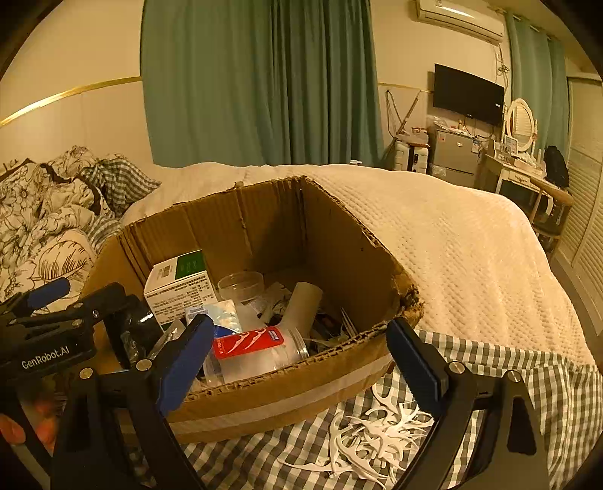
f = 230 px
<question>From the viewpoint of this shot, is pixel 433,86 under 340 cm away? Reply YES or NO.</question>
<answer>YES</answer>
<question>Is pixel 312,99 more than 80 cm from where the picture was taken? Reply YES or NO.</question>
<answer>YES</answer>
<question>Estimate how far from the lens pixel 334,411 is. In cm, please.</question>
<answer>19.1 cm</answer>
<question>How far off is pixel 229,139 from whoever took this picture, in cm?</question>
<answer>148.0 cm</answer>
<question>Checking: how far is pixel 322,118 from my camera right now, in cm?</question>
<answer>203.0 cm</answer>
